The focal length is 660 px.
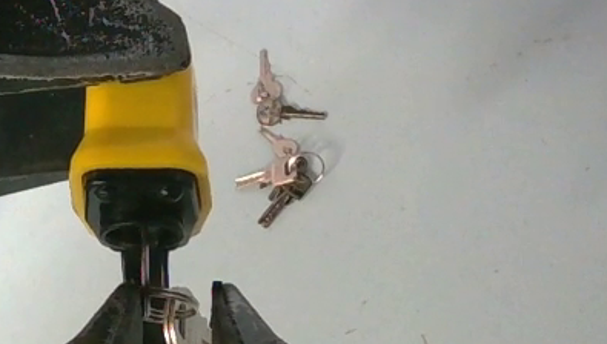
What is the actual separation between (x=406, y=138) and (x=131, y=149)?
0.956ft

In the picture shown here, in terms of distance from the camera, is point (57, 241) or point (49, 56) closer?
point (49, 56)

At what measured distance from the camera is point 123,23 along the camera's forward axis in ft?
0.431

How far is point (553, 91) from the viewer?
399 millimetres

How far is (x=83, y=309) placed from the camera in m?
0.395

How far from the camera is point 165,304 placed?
128 millimetres

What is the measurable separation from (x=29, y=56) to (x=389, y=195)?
286 mm

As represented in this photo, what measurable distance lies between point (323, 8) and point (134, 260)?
351mm

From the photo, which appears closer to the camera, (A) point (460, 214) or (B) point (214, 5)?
(A) point (460, 214)

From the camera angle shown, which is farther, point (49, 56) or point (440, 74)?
point (440, 74)

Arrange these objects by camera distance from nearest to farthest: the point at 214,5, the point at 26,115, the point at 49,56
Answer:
the point at 49,56 → the point at 26,115 → the point at 214,5

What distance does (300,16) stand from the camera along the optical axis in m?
0.462

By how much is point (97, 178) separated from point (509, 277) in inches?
10.82

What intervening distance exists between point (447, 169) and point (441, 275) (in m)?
0.062

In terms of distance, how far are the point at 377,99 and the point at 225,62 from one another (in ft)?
0.359

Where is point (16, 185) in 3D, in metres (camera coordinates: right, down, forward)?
(-0.078, 0.003, 0.169)

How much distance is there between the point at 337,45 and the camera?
17.53 inches

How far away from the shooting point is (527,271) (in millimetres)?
356

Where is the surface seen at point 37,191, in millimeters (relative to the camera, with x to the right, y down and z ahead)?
(-187, 13, 444)

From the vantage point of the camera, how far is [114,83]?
132 millimetres

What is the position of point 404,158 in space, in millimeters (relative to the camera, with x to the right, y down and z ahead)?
(56, -7, 398)

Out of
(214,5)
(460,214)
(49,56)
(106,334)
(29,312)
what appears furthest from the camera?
(214,5)

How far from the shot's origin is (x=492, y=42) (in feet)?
1.384
